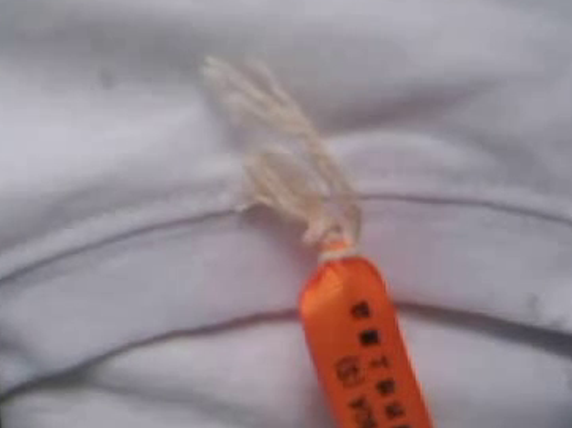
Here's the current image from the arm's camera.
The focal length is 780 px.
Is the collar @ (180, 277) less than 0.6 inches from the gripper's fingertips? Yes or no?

No

